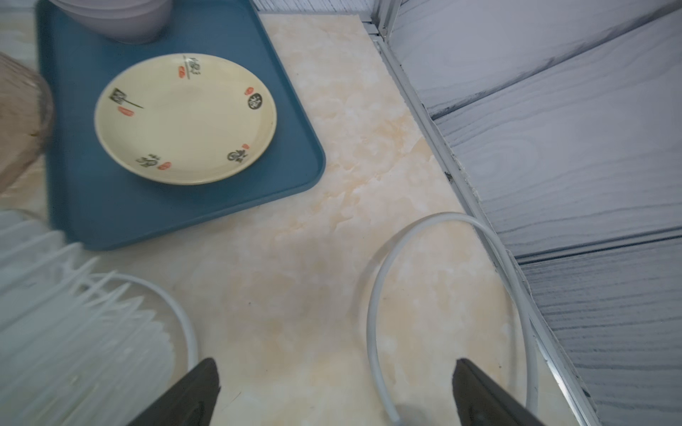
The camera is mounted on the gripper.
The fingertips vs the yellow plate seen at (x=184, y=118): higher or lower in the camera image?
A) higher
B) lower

B

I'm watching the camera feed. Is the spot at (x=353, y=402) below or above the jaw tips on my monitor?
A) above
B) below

B

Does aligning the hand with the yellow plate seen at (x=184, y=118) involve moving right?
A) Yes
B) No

B

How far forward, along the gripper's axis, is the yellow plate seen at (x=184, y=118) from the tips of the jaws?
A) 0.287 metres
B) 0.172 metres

B

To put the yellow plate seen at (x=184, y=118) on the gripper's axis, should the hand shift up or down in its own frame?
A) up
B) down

A

